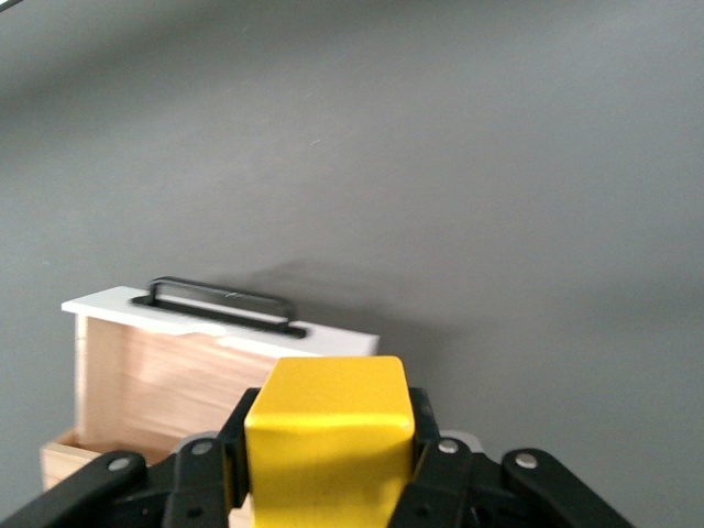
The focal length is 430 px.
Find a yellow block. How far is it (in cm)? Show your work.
Location: (328, 424)
Edges: (246, 442), (411, 442)
Apparent size = 411 − 246 = 165 px
True size ≈ 4.8 cm
Distance = focal length × true size / apparent size = 430 × 4.8 / 165 = 12.5 cm
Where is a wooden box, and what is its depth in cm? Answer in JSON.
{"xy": [162, 376], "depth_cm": 52.2}
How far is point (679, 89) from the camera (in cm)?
44.0
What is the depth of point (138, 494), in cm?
10.5
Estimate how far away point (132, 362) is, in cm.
52.4
